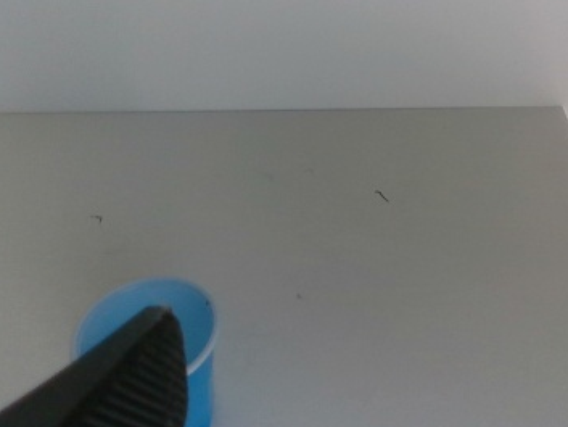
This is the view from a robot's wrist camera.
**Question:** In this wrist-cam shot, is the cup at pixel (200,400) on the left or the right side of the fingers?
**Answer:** Left.

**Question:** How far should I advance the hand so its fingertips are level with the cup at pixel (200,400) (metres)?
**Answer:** 0.217 metres.

